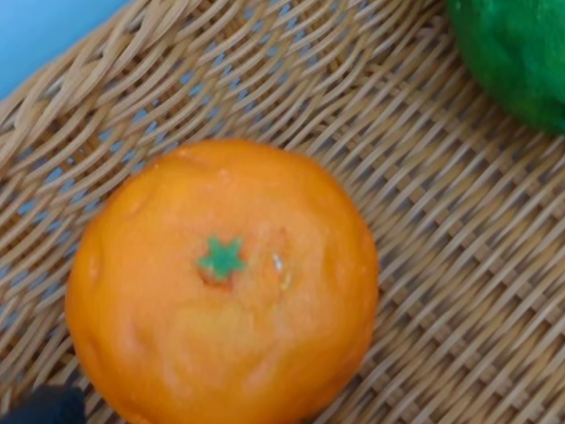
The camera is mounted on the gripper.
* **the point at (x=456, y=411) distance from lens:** 9.4in.
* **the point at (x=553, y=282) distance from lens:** 9.8in.
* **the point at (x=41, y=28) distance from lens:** 10.5in.
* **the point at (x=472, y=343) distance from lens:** 9.6in.
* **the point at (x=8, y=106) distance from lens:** 8.2in.
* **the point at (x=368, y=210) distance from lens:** 10.2in.
